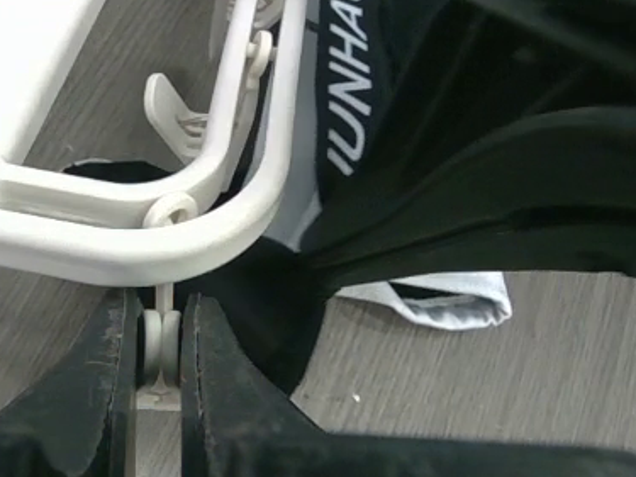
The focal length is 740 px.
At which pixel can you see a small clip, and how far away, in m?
(158, 326), 0.121 m

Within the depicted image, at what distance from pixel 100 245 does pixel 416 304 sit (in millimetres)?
184

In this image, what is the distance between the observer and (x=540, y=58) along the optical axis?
0.483ft

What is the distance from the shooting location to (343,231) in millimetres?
192

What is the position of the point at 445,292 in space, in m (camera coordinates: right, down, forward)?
(0.046, 0.021, 0.296)

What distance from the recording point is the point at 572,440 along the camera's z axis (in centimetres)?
31.9

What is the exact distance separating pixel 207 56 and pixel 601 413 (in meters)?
0.22

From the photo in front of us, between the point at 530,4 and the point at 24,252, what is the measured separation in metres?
0.11

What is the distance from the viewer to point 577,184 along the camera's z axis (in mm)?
134

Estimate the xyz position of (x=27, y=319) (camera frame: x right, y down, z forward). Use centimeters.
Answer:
(-9.9, 2.8, 23.7)

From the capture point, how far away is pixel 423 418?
11.44 inches

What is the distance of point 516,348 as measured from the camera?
0.32 meters

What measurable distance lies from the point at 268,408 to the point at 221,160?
0.07 metres

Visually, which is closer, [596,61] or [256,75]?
[596,61]

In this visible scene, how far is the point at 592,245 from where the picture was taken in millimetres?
151

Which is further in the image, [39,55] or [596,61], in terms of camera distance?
[39,55]

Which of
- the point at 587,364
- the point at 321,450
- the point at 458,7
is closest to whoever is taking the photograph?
the point at 321,450

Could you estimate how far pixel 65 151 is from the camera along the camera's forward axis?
10.31 inches

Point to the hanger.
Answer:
(7, 197)
